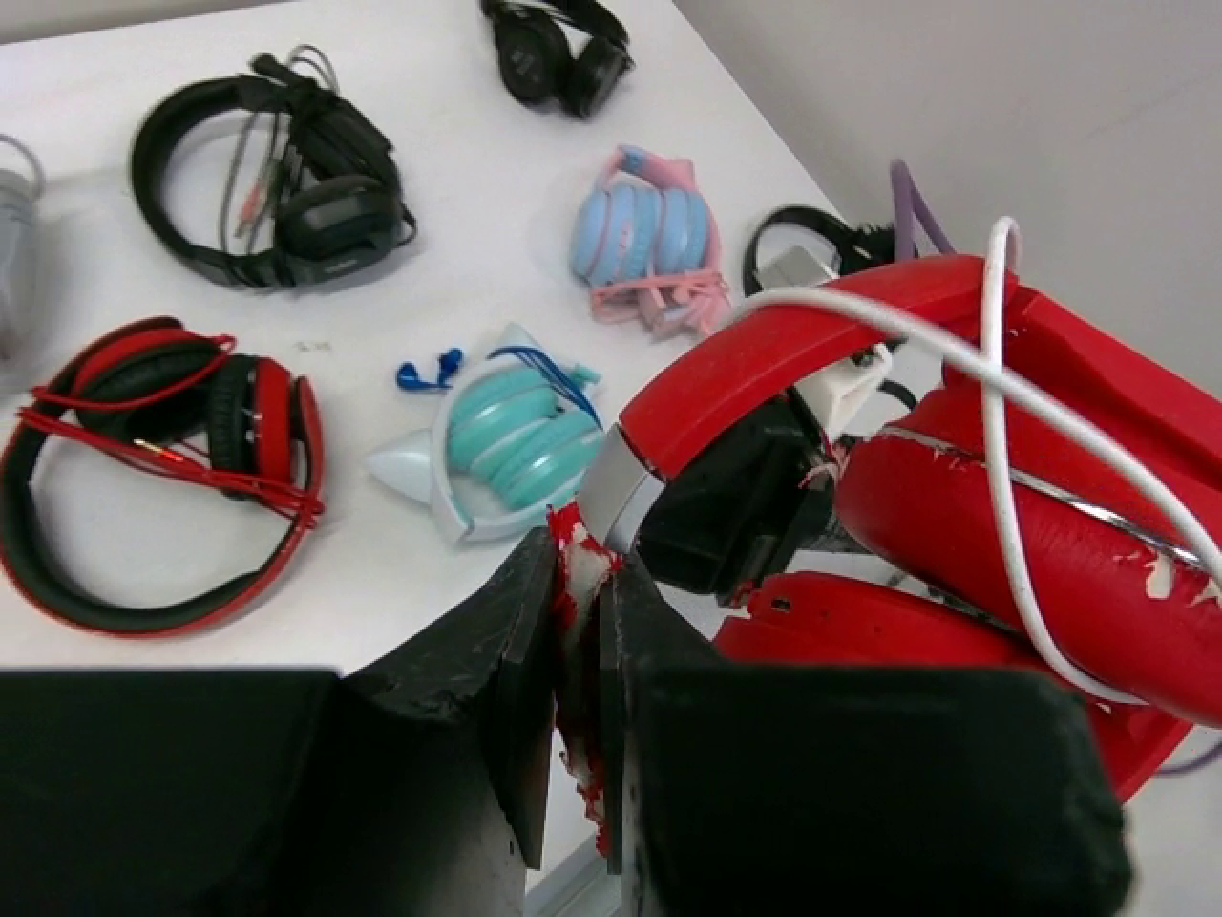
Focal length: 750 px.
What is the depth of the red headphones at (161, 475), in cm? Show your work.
True size ≈ 17.9 cm
Edge pixels: (161, 318), (161, 633)
Apparent size = 633 − 318 = 315 px
Depth = focal length × true size ÷ apparent size = 750 × 17.9 ÷ 315 = 42.6 cm
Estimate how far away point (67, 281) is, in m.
0.491
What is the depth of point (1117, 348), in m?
0.122
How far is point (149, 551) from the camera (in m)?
0.449
